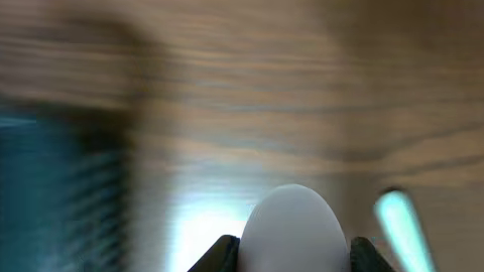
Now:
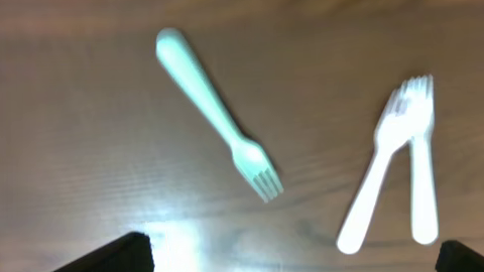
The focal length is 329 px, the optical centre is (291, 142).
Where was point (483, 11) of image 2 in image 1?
out of view
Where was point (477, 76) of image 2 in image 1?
out of view
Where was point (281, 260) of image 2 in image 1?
out of view
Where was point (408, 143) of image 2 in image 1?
out of view
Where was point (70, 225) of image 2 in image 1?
out of view
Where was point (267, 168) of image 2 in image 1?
out of view
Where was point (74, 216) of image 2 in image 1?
out of view
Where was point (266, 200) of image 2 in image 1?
out of view
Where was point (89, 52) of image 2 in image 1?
hidden
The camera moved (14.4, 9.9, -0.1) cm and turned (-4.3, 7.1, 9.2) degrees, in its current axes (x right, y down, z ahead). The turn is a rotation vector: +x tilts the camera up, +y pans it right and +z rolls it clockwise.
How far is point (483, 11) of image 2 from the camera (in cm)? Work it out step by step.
Match in image 1: out of view, so can't triangulate
Depth by eye ~ 28.3 cm
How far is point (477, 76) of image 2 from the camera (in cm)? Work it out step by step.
Match in image 1: out of view, so can't triangulate
Depth by eye ~ 29.3 cm
